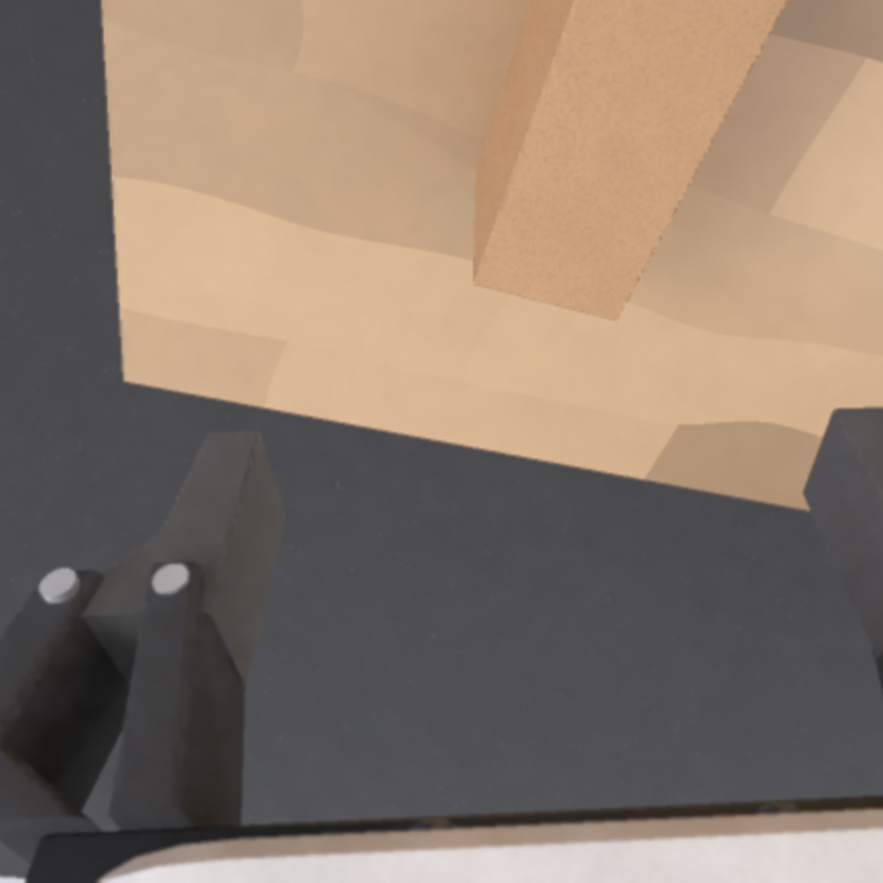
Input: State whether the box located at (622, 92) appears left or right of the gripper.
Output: right
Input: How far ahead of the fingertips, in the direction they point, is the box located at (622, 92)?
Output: 8.7 centimeters
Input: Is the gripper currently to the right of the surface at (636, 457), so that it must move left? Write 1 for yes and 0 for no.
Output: 0
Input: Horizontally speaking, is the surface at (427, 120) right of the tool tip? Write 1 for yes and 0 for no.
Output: 0
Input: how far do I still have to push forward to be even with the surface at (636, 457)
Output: 16.2 centimeters
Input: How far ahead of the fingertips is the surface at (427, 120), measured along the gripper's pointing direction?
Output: 16.0 centimeters
